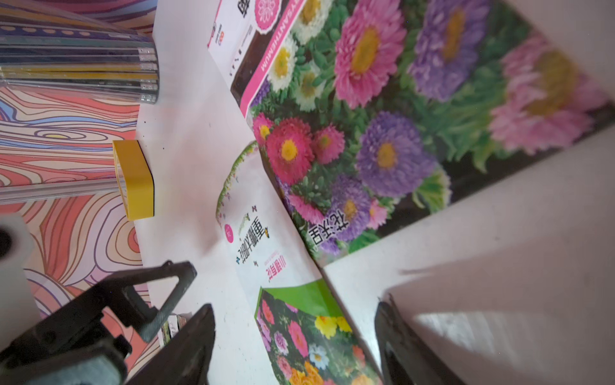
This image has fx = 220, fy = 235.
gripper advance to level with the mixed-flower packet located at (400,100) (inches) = 0.9
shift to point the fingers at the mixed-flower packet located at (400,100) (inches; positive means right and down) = (+1.5, -3.2)
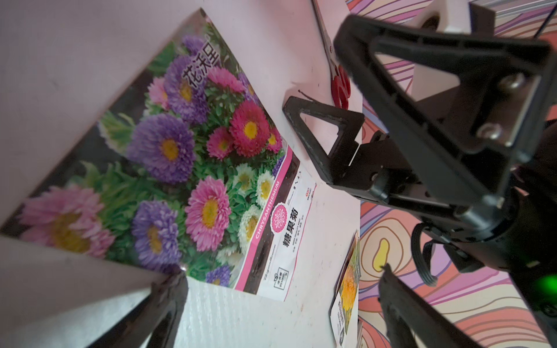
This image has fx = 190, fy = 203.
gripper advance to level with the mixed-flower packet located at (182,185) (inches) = 0.7
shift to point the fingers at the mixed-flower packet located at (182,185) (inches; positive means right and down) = (-1.8, -1.6)
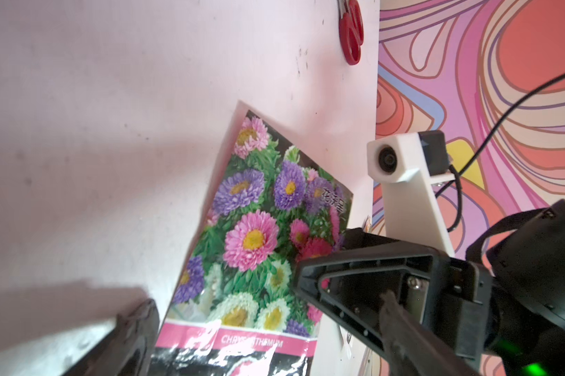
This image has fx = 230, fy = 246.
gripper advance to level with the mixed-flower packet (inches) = 0.6
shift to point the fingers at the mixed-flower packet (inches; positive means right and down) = (-0.6, +1.8)
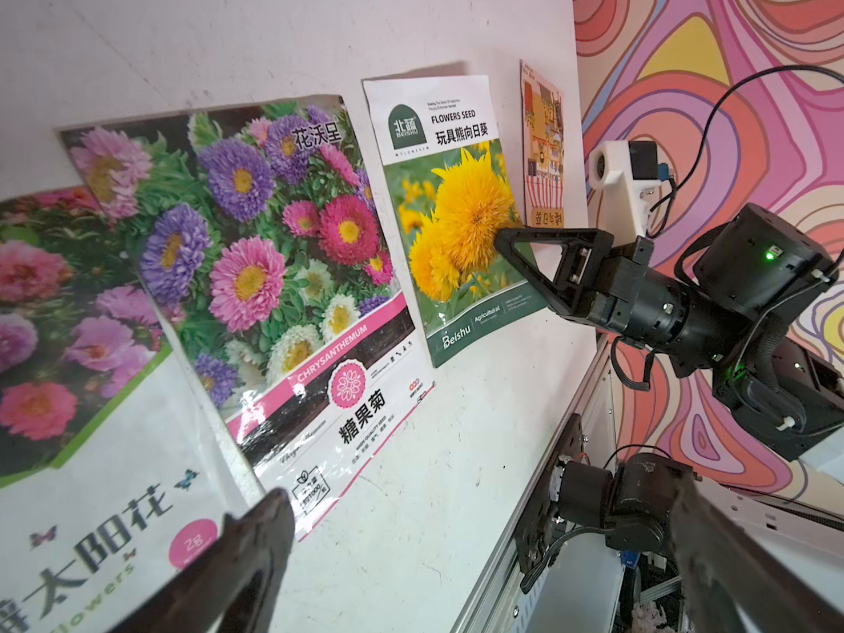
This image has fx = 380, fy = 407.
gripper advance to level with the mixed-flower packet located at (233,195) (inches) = 3.6
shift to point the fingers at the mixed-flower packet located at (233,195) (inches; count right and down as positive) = (-3.9, -2.0)
